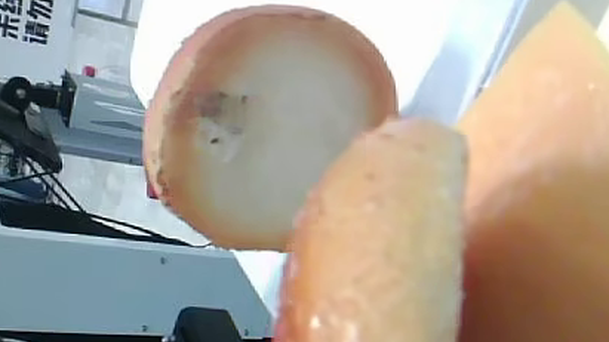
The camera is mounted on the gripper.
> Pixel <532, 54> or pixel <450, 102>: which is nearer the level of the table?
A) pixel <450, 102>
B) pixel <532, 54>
A
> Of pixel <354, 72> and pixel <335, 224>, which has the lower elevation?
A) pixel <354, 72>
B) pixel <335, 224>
A
